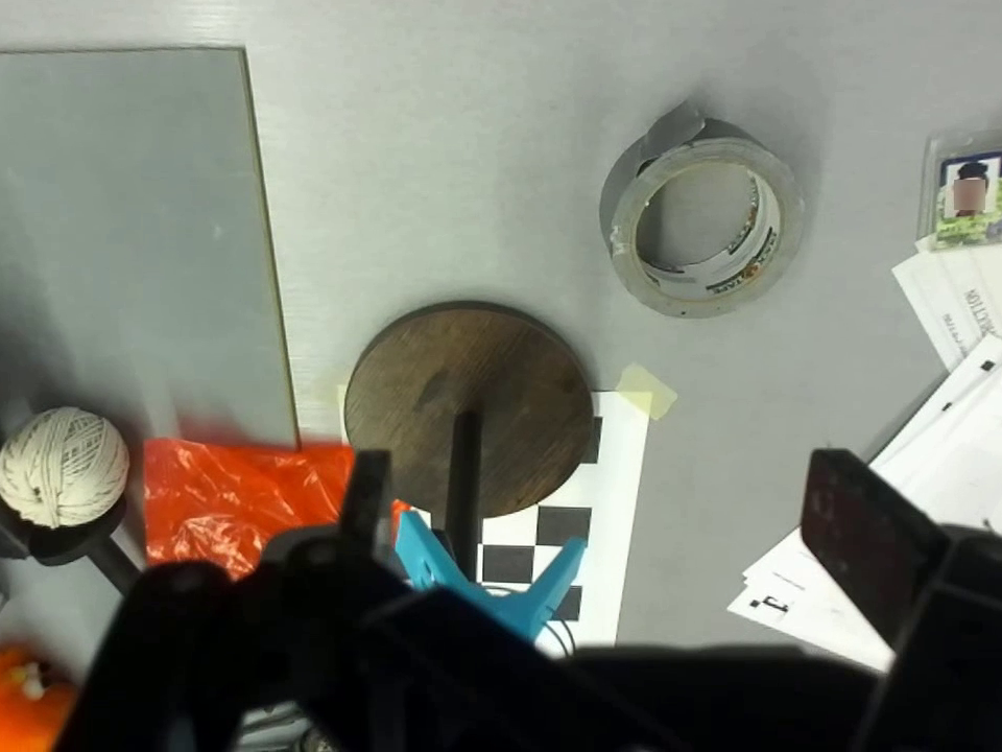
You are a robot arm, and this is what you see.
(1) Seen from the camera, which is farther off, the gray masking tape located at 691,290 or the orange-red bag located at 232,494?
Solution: The orange-red bag is more distant.
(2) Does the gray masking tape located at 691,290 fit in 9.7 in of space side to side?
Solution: Yes.
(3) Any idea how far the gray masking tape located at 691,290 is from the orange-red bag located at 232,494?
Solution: Best guess: 0.339 m.
